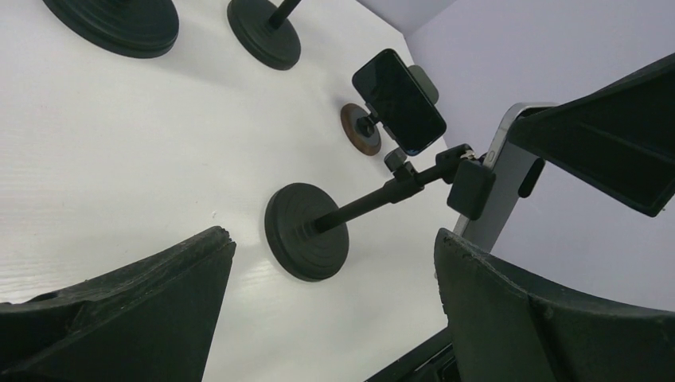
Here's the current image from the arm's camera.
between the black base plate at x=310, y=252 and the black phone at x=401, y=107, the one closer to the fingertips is the black base plate.
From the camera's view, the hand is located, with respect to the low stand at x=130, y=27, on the right.
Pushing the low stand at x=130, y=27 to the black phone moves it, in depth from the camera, farther
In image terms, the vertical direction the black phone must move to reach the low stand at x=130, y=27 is up.
